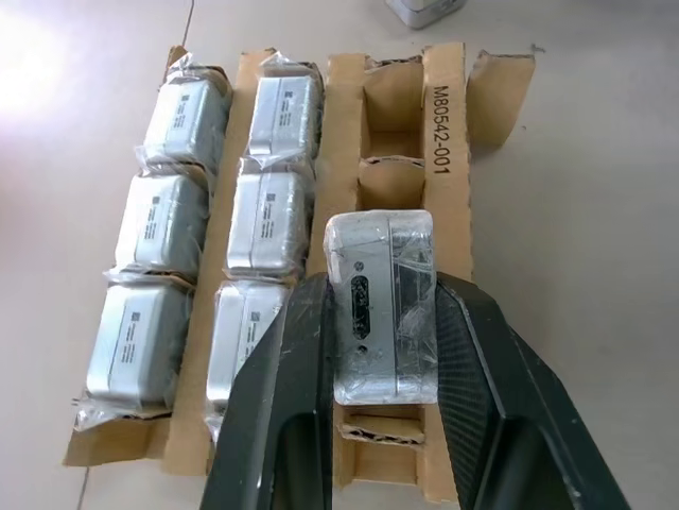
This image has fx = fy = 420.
### Is pixel (414, 274) nearer the camera than pixel (423, 79), or is it the reverse? Reply in plain English.
Should be pixel (414, 274).

### Check which of pixel (341, 256) and pixel (490, 74) is farther from the camera. Reply in plain English.
That would be pixel (490, 74).

### How much distance separates the camera from pixel (197, 162)? Reply in plain English.
17.2 cm.

### What depth would a depth sensor at the camera report for pixel (251, 111)? Reply in plain English.
It's roughly 18.7 cm from the lens.

### Tell me how far into the scene pixel (365, 68) sits, measured from the camera. Reply in plain English.
Approximately 19.0 cm.

